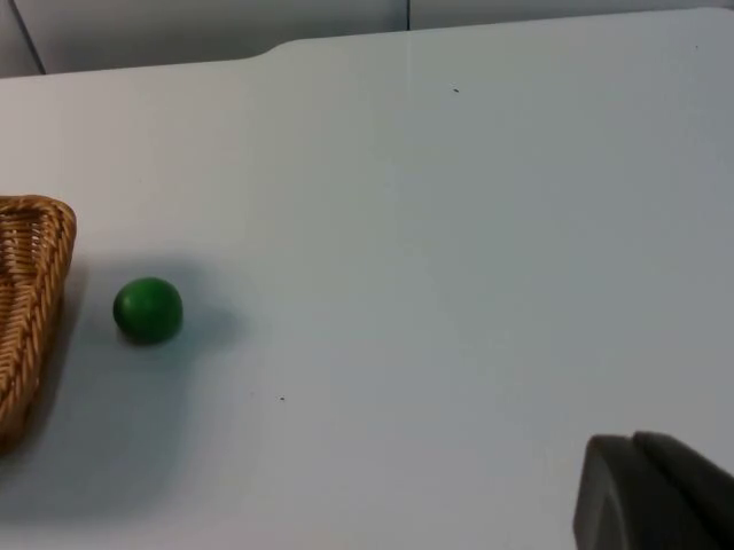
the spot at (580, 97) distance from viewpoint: 64.3 cm
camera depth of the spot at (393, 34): 73.2 cm
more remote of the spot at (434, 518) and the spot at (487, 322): The spot at (487, 322)
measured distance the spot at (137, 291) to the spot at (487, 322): 23.3 cm
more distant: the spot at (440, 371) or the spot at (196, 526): The spot at (440, 371)
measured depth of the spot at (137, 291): 45.7 cm
